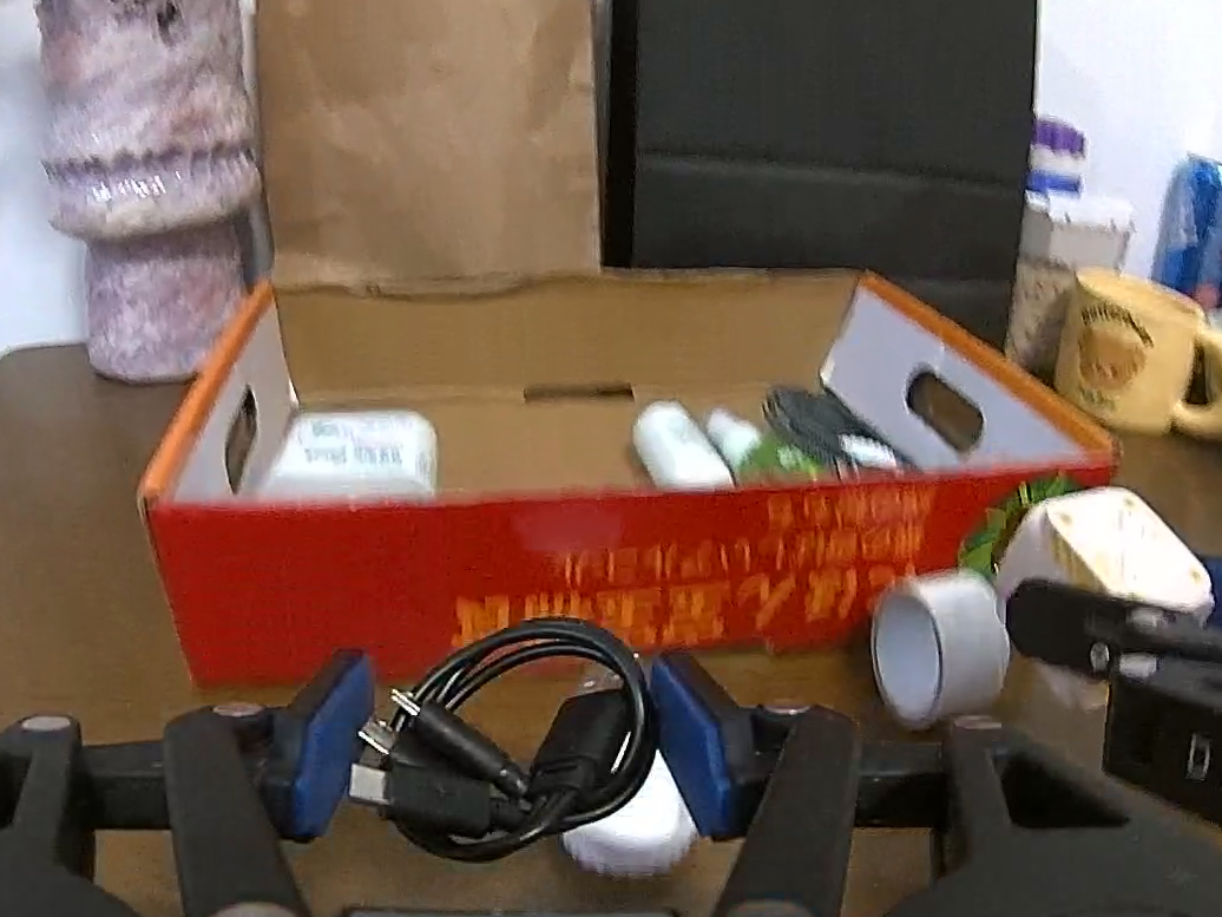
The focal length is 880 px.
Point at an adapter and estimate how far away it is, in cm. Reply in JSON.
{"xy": [1105, 557], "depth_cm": 16.8}
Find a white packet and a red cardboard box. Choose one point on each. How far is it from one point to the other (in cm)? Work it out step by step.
White packet: pixel (350, 457), depth ≈ 31.8 cm
Red cardboard box: pixel (616, 581), depth ≈ 26.1 cm
Offset in the image plane ≈ 9.7 cm
Depth offset = 31.8 - 26.1 = 5.7 cm
Total distance = √(offset in the image plane² + depth offset²) = √(9.7² + 5.7²) = 11.3 cm
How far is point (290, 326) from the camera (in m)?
0.45
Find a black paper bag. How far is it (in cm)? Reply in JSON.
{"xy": [822, 79], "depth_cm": 44.7}
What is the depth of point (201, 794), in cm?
7.9
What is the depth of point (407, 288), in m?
0.45
